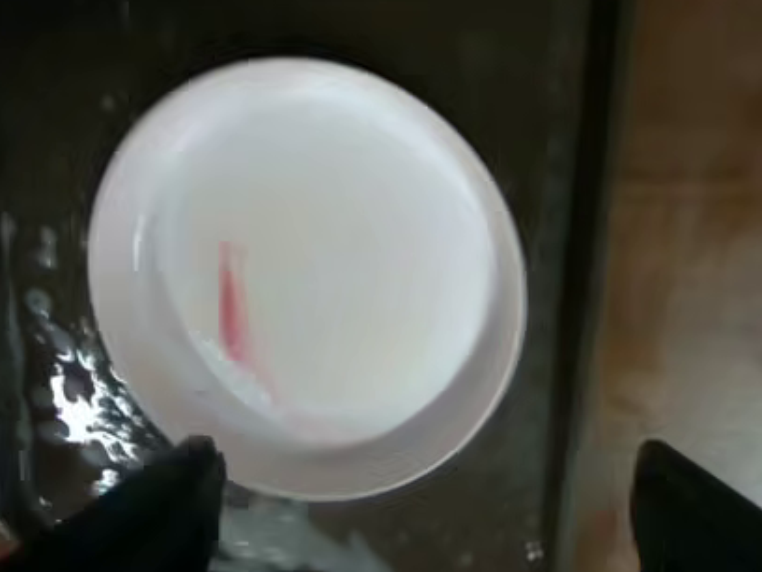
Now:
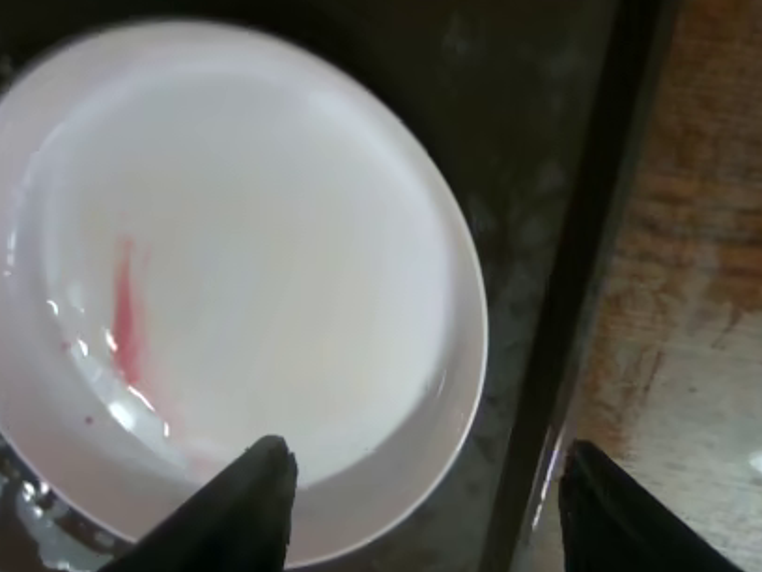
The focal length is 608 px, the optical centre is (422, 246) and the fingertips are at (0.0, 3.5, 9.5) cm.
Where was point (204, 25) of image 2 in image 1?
[278, 63]
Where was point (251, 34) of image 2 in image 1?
[313, 65]
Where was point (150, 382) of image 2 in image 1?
[253, 359]
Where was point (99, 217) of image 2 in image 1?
[205, 228]
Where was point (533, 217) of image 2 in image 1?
[548, 177]
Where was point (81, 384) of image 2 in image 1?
[197, 361]
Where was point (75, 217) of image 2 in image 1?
[187, 230]
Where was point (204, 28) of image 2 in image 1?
[278, 66]
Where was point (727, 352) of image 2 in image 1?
[725, 268]
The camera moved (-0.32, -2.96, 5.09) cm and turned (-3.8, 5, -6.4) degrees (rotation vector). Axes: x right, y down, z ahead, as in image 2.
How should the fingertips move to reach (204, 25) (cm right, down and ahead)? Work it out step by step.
In image 1: (278, 63)
Lens distortion: small
Without the rotation = (278, 63) rotated by (3.8, -5, 6.4) degrees = (241, -6)
Shift in x = 241 − 204 = 37 px
Pixels from centre = 241 − 422 = -181 px
Depth = (focal length × move right − pixels from centre × move ahead) / shift = (608 × (-0.32) − (-181) × 5.09) / 37 = (-194.56 − (-921.29)) / 37 = 726.73 / 37 = 19.6 cm
Right of the camera = (x − centre x) × depth / focal length = (204 − 422) × 19.6 / 608 = -7.0 cm
Down from the camera = (y − centre y) × depth / focal length = (25 − 246) × 19.6 / 608 = -7.1 cm
From the fingertips = (right, down, depth) − fingertips = (-7.0, -7.1, 19.6) − (0.0, 3.5, 9.5) = (-7.0, -10.6, 10.1) cm
Would the fingertips close on that exact spot? no
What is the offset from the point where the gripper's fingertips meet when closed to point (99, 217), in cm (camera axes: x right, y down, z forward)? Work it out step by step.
In image 1: (205, 228)
Lens distortion: small
Without the rotation = (205, 228) rotated by (3.8, -5, 6.4) degrees = (148, 158)
Shift in y = 158 − 217 = -59 px
Pixels from centre = 158 − 246 = -88 px
Depth = (focal length × move down − pixels from centre × move ahead) / shift = (608 × (-2.96) − (-88) × 5.09) / (-59) = (-1799.68 − (-447.92)) / (-59) = -1351.76 / (-59) = 22.9 cm
Right of the camera = (x − centre x) × depth / focal length = (99 − 422) × 22.9 / 608 = -12.2 cm
Down from the camera = (y − centre y) × depth / focal length = (217 − 246) × 22.9 / 608 = -1.1 cm
From the fingertips = (right, down, depth) − fingertips = (-12.2, -1.1, 22.9) − (0.0, 3.5, 9.5) = (-12.2, -4.6, 13.4) cm
Would the fingertips close on that exact spot? no
